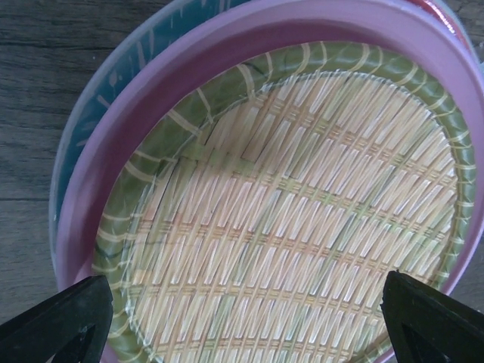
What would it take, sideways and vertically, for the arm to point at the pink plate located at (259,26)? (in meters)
0.004 metres to the right, 0.077 metres up

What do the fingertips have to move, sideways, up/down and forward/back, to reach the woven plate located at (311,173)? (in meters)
0.027 metres to the right, 0.024 metres up, 0.042 metres forward

